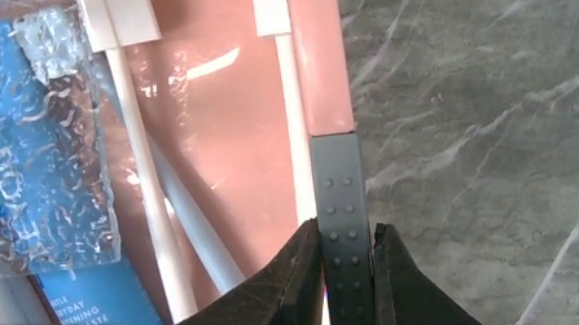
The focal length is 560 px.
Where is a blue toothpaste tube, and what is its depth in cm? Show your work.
Position in the image: (91, 294)
Edges: (0, 223), (82, 174)
Size in the image = sqrt((82 - 0)^2 + (223 - 174)^2) = 96 px
Physical size: about 3.2 cm
Depth = focal length * physical size / size in the image = 560 * 3.2 / 96 = 18.7 cm
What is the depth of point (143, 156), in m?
0.192
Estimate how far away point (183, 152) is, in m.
0.205
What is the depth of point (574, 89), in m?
0.208
